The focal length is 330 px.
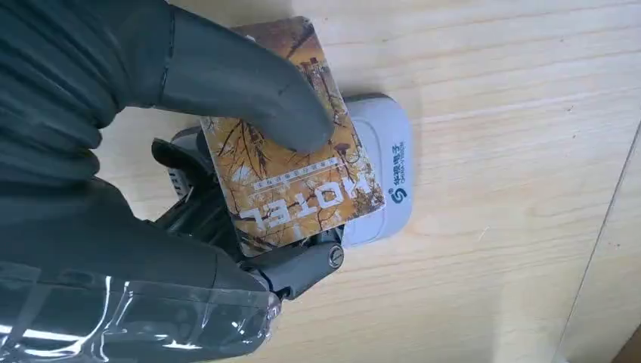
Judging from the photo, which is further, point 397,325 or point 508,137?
point 397,325

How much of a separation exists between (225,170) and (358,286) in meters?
0.175

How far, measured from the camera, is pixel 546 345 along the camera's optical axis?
1.197 ft

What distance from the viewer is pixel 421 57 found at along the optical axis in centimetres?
18.0

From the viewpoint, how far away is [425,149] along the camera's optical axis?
20.8 cm

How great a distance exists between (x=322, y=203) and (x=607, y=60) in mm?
207

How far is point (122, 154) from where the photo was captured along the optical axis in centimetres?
18.5

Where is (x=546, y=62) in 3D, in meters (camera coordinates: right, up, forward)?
(0.134, 0.072, 0.192)

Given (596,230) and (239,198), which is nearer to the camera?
(239,198)

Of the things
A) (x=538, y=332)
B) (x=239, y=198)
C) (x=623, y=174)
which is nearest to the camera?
(x=239, y=198)

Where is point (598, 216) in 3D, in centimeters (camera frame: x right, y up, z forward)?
(23.5, -2.8, 27.4)

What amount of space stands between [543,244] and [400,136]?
0.643ft

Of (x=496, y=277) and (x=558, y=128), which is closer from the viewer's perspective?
(x=558, y=128)

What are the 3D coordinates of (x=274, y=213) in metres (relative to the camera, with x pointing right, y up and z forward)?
(-0.017, -0.011, 0.121)

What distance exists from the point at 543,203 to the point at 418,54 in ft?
0.538

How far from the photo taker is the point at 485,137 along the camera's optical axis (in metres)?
0.211

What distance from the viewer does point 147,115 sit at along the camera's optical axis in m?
0.177

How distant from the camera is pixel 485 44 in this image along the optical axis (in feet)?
0.593

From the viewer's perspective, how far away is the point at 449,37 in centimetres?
17.7

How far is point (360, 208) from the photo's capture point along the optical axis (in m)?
0.128

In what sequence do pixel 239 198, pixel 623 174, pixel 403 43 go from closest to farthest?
pixel 239 198 < pixel 403 43 < pixel 623 174

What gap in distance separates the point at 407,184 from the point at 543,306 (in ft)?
0.832

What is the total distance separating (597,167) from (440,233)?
12.9 cm
